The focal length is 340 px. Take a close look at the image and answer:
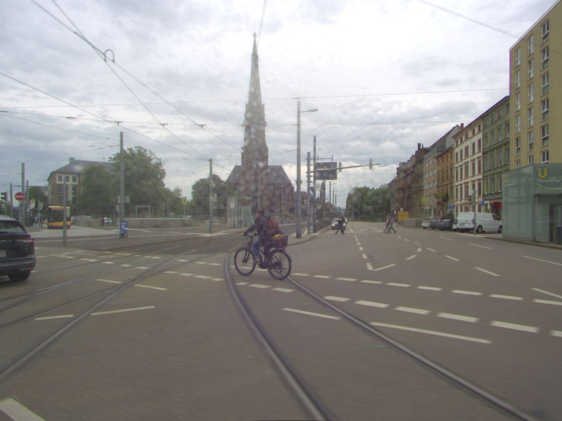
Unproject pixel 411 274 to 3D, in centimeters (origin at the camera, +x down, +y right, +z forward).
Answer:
(160, 338, 880)

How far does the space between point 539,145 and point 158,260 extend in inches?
1694

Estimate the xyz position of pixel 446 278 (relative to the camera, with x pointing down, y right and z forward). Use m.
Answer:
(1.59, 4.05, 8.31)

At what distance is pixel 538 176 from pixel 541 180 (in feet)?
0.98

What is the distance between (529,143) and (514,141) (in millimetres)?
3436

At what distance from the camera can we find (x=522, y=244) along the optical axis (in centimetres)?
1900

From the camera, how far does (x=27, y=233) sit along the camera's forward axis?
781 centimetres

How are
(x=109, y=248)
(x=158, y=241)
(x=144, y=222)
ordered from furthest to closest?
(x=144, y=222)
(x=158, y=241)
(x=109, y=248)

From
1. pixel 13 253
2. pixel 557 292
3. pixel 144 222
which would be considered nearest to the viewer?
pixel 557 292

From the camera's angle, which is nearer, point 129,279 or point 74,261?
point 129,279

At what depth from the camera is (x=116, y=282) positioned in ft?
26.4

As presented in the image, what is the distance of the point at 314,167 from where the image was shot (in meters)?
30.7

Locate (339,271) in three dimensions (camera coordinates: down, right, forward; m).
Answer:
(1.63, 1.62, 9.46)

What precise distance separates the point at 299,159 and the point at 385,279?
16.3 metres

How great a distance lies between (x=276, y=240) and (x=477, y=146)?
5882 cm

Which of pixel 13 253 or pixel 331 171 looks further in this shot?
pixel 331 171

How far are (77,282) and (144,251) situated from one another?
26.0 feet

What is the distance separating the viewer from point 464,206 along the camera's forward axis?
6191cm

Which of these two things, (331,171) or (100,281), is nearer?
(100,281)

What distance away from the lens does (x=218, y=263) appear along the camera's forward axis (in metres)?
11.5

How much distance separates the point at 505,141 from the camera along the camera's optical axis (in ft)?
152

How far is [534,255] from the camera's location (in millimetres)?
13221

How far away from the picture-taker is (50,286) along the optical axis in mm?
7701
